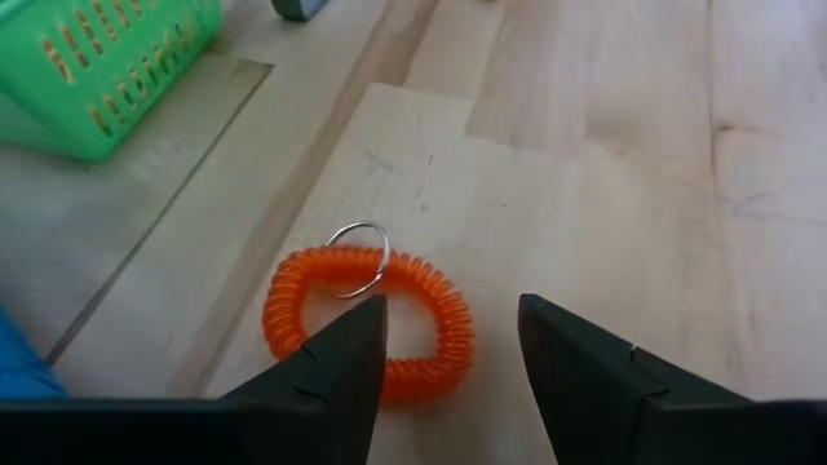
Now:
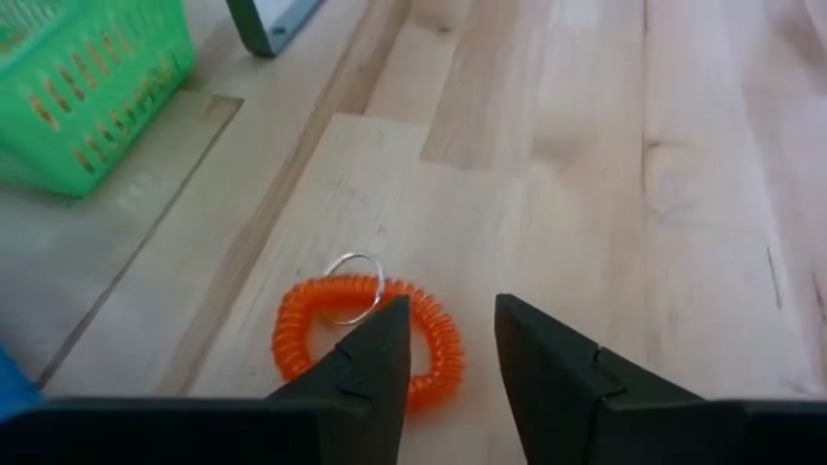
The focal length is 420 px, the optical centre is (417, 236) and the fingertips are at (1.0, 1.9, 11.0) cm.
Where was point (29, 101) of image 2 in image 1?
[42, 47]
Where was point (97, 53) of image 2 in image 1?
[117, 1]
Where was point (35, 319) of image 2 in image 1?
[46, 290]
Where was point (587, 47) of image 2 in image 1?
[644, 22]
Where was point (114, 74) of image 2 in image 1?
[134, 27]
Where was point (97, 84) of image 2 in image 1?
[117, 36]
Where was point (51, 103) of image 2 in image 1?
[66, 53]
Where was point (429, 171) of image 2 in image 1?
[474, 147]
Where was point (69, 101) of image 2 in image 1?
[86, 52]
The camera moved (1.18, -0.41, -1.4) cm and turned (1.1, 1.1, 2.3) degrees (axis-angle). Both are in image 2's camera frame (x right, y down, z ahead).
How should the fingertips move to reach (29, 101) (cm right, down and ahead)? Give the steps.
Same point in image 1: (42, 47)
Lens distortion: small
With the camera's turn undone = (42, 47) rotated by (-1.1, -1.1, -2.3) degrees = (23, 69)
Parallax in y = 69 - 101 = -32 px
Pixels from centre = 69 - 236 = -167 px
Depth = (focal length * move down - pixels from centre * move ahead) / parallax = (420 * (-0.41) - (-167) * (-1.4)) / (-32) = (-172.2 - 233.8) / (-32) = -406 / (-32) = 12.7 cm
Right of the camera ~ -11.9 cm
Down from the camera ~ -4.1 cm
Offset = (right, down, depth) - fingertips = (-11.9, -4.1, 12.7) - (1.0, 1.9, 11.0) = (-12.9, -6.0, 1.7) cm
Between the fingers? no
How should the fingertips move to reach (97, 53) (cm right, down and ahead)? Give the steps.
Same point in image 1: (117, 1)
Lens distortion: small
With the camera's turn undone = (117, 1) rotated by (-1.1, -1.1, -2.3) degrees = (99, 21)
Parallax in y = 21 - 53 = -32 px
Pixels from centre = 21 - 236 = -215 px
Depth = (focal length * move down - pixels from centre * move ahead) / parallax = (420 * (-0.41) - (-215) * (-1.4)) / (-32) = (-172.2 - 301) / (-32) = -473.2 / (-32) = 14.8 cm
Right of the camera = (x - centre x) * depth / focal length = (97 - 417) * 14.8 / 420 = -11.3 cm
Down from the camera = (y - centre y) * depth / focal length = (53 - 236) * 14.8 / 420 = -6.4 cm
Offset = (right, down, depth) - fingertips = (-11.3, -6.4, 14.8) - (1.0, 1.9, 11.0) = (-12.3, -8.3, 3.8) cm
Between the fingers? no
